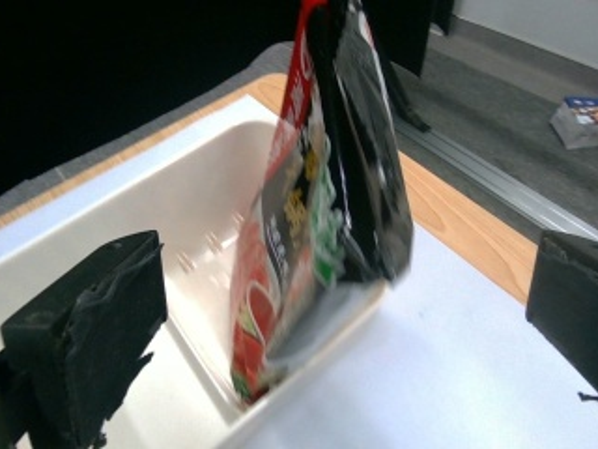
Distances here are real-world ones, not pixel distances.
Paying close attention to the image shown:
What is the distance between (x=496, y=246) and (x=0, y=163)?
4.324ft

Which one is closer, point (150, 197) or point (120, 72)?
point (150, 197)

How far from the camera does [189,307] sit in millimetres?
284

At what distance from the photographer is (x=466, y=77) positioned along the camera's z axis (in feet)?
4.685

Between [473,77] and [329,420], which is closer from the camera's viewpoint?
[329,420]

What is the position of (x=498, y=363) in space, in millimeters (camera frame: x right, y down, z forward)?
(122, 86, 245)

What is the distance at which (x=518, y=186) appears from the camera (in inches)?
43.66

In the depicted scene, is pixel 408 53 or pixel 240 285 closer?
pixel 240 285

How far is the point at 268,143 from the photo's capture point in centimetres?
27.6

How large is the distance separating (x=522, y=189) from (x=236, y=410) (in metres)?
1.100

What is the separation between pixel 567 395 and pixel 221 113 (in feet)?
1.248

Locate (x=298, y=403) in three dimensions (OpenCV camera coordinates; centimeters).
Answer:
(0.0, 10.8, 24.5)

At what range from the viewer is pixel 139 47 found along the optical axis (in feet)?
3.933

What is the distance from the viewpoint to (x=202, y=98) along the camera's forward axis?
4.677 ft

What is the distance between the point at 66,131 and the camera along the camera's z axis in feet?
3.997

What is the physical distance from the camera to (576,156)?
1150 mm

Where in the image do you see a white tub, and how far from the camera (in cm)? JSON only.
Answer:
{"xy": [148, 216], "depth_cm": 26.0}

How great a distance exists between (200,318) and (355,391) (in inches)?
4.44
